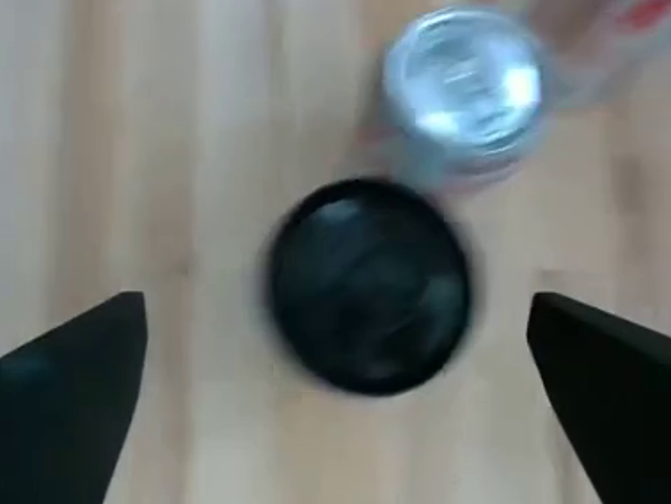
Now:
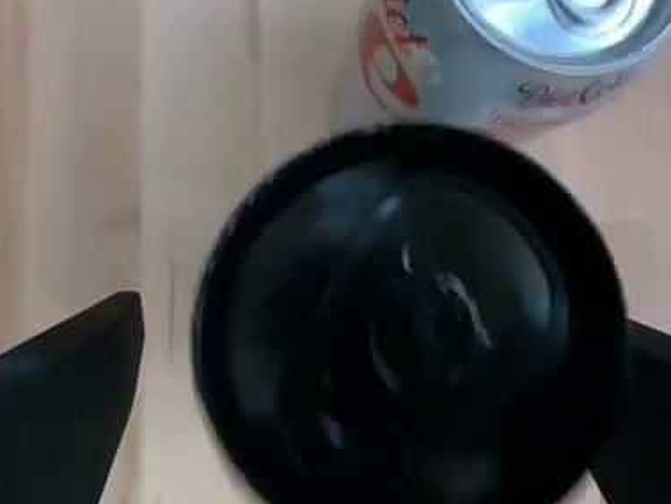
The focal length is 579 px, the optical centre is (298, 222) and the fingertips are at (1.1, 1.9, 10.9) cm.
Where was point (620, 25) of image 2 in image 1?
[502, 128]
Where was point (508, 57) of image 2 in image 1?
[436, 145]
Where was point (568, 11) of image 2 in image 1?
[470, 120]
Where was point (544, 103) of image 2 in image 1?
[464, 172]
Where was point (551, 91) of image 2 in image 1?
[466, 165]
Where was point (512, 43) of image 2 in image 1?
[438, 137]
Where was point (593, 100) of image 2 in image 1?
[495, 171]
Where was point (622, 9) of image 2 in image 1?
[502, 120]
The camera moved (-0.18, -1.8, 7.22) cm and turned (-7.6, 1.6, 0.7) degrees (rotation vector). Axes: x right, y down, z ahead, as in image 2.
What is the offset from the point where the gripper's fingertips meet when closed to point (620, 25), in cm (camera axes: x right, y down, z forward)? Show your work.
Match in image 1: (502, 128)
Lens distortion: small
Corrected for the turn = (502, 128) rotated by (7.6, -1.6, -0.7) degrees = (488, 46)
Disparity in x = 488 - 620 = -132 px
Pixels from centre = 488 - 298 = 190 px
Depth = (focal length × move right - pixels from centre × move ahead) / disparity = (579 × (-0.18) - 190 × 7.22) / (-132) = (-104.22 - 1371.8) / (-132) = -1476.02 / (-132) = 11.2 cm
Right of the camera = (x - centre x) × depth / focal length = (620 - 298) × 11.2 / 579 = 6.2 cm
Down from the camera = (y - centre y) × depth / focal length = (25 - 222) × 11.2 / 579 = -3.8 cm
From the fingertips = (right, down, depth) - fingertips = (6.2, -3.8, 11.2) - (1.1, 1.9, 10.9) = (5.1, -5.7, 0.3) cm
If I closed now, would that point be between the fingertips? no
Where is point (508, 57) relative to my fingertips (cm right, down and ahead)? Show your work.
Match in image 1: (436, 145)
Lens distortion: small
Corrected for the turn = (436, 145) rotated by (7.6, -1.6, -0.7) degrees = (421, 64)
Disparity in x = 421 - 508 = -87 px
Pixels from centre = 421 - 298 = 123 px
Depth = (focal length × move right - pixels from centre × move ahead) / disparity = (579 × (-0.18) - 123 × 7.22) / (-87) = (-104.22 - 888.06) / (-87) = -992.28 / (-87) = 11.4 cm
Right of the camera = (x - centre x) × depth / focal length = (508 - 298) × 11.4 / 579 = 4.1 cm
Down from the camera = (y - centre y) × depth / focal length = (57 - 222) × 11.4 / 579 = -3.2 cm
From the fingertips = (right, down, depth) - fingertips = (4.1, -3.2, 11.4) - (1.1, 1.9, 10.9) = (3.0, -5.1, 0.5) cm
If I closed now, would that point be between the fingertips? no
